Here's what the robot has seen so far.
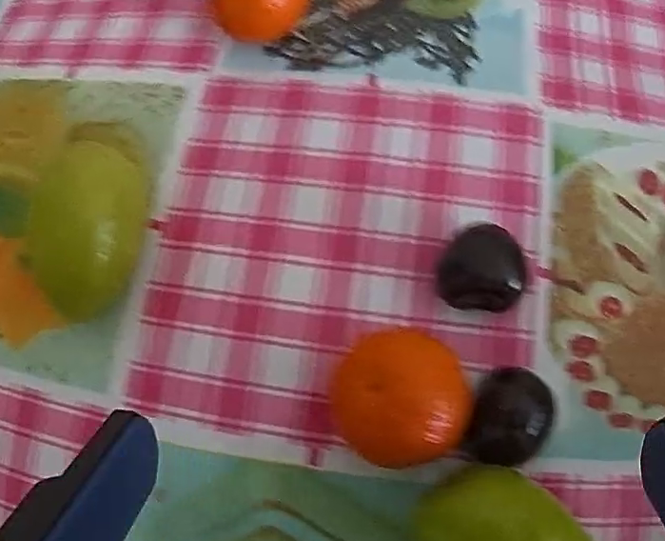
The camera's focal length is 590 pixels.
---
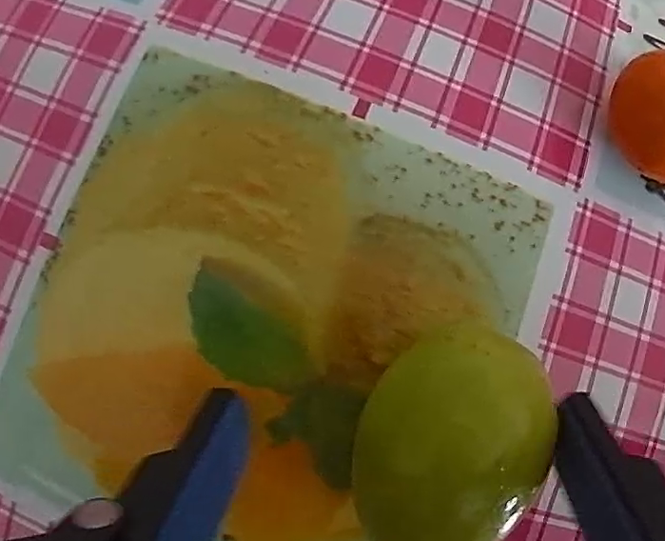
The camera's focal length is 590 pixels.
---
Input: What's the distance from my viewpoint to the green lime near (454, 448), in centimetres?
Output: 9.7
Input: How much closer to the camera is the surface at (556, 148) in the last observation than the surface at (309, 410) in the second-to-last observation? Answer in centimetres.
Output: 2.3
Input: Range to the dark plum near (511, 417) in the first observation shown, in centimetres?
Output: 14.1
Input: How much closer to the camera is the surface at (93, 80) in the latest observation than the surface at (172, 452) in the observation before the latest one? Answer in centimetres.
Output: 2.8
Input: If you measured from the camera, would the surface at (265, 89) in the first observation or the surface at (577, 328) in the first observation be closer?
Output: surface at (577, 328) in the first observation
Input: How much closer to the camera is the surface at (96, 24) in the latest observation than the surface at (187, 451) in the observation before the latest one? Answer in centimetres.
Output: 2.6
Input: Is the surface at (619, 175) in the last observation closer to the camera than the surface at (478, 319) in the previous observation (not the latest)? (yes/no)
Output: yes
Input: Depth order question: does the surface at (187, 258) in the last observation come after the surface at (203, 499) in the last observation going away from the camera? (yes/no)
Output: yes
